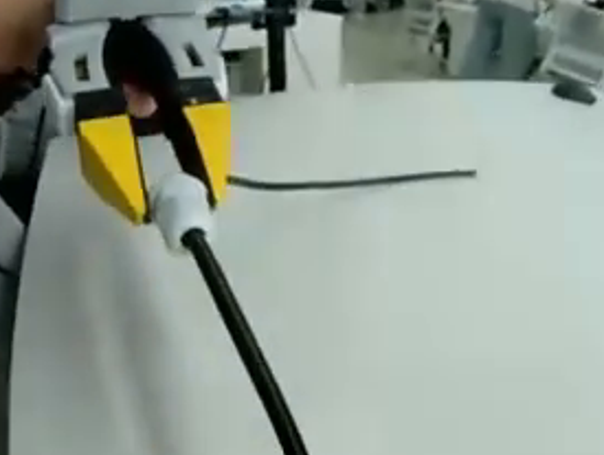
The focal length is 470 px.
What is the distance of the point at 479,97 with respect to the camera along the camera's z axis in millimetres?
724

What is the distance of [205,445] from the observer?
0.625 feet

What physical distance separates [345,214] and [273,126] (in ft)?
0.767

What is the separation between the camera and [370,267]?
0.309 meters

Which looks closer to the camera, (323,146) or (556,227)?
(556,227)

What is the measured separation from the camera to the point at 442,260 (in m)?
0.316

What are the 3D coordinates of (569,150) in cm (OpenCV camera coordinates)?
(35.0, -11.2, 53.6)

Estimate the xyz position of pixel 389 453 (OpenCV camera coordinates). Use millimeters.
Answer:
(40, 99, 186)

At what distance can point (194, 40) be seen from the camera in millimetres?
228

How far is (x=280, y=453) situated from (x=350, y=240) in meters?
0.180

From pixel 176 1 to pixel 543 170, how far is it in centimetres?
41.8

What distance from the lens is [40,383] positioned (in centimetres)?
21.8

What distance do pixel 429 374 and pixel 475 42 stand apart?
335.4 cm

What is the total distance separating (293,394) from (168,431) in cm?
6.4

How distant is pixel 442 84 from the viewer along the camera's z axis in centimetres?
78.6

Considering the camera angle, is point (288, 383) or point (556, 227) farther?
point (556, 227)

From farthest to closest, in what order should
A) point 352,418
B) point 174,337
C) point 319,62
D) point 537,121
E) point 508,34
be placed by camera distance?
point 508,34 > point 319,62 > point 537,121 > point 174,337 > point 352,418

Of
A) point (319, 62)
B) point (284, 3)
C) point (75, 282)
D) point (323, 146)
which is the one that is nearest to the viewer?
point (75, 282)

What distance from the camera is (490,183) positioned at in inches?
16.94

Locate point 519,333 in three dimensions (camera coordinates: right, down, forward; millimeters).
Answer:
(131, 60, 251)

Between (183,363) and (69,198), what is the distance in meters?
0.264

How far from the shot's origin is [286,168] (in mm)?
449

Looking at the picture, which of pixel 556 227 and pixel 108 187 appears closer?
pixel 108 187
